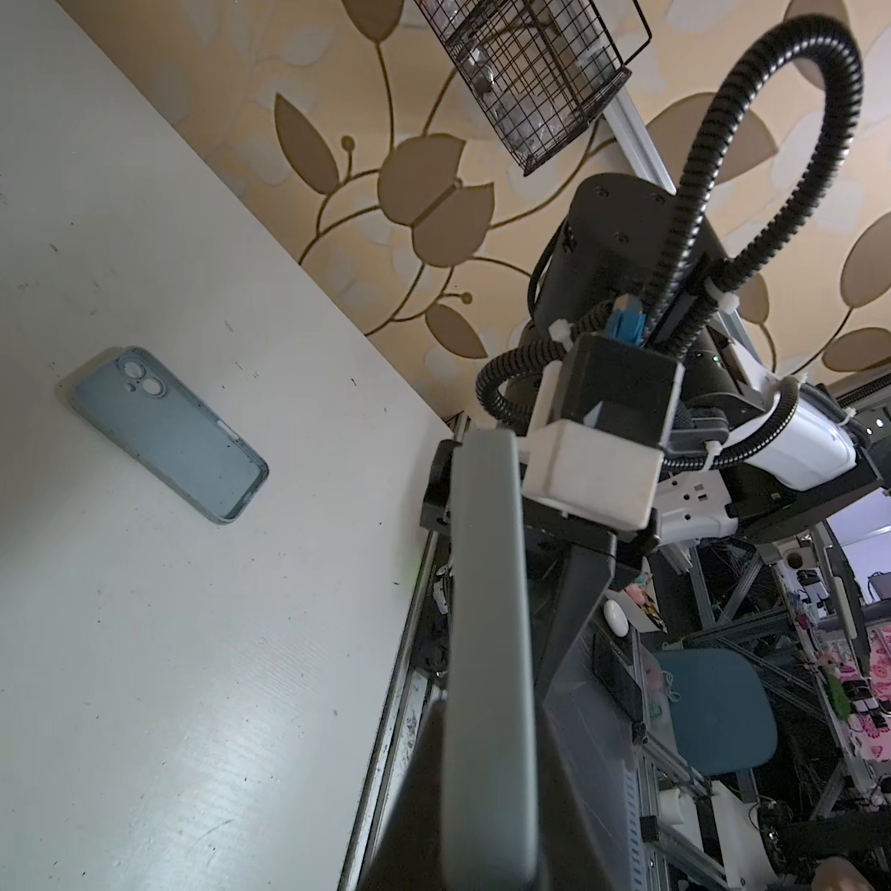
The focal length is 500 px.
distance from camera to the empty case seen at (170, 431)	415 millimeters
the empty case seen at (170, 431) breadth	73 millimeters
